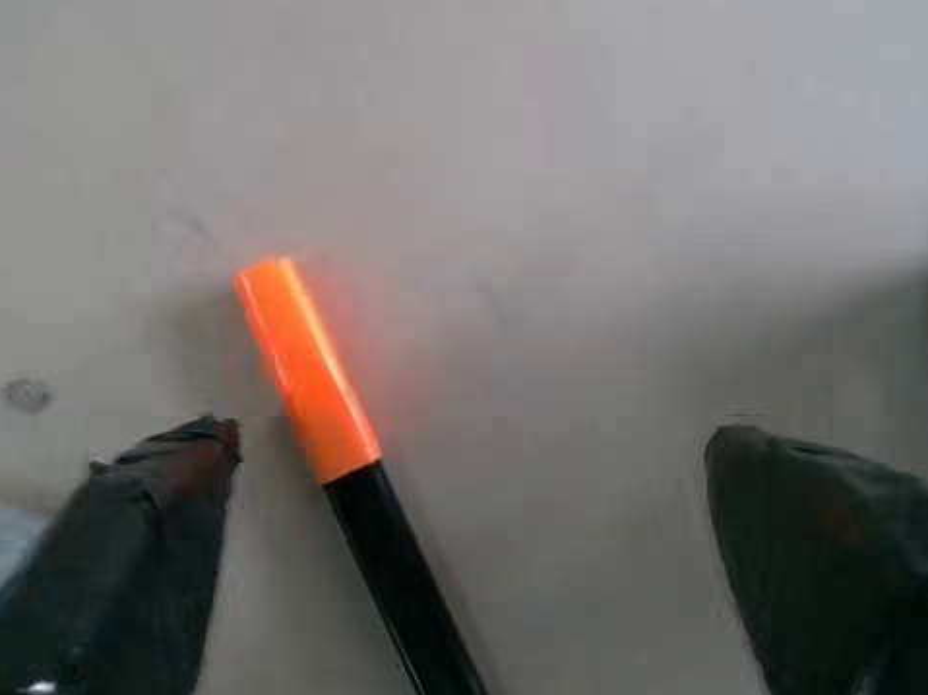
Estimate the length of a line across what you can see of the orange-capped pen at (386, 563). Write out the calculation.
True span ≈ 1.0 cm
Edges: (361, 574), (422, 548)
Span in pixels = √((422 − 361)² + (574 − 548)²) = 66 px
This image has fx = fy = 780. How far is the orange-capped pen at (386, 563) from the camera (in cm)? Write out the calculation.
Distance from the camera = focal length × true span ÷ span in pixels = 780 × 1.0 ÷ 66 = 11.8 cm
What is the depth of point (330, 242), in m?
0.13
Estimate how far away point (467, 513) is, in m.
0.13
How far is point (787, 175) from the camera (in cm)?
13.8
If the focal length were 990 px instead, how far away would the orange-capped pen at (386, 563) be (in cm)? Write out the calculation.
Distance from the camera = focal length × true span ÷ span in pixels = 990 × 1.0 ÷ 66 = 15.0 cm
